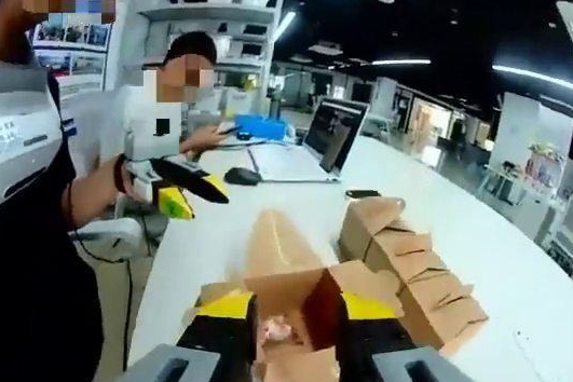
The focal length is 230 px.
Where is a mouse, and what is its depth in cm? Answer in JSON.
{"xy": [237, 176], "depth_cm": 60.1}
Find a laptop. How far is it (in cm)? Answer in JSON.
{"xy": [316, 161], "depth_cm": 84.1}
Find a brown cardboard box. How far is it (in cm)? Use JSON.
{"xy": [307, 296], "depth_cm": 26.7}
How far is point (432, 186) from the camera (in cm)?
84.0
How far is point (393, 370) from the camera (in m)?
0.05
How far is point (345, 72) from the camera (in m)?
5.34
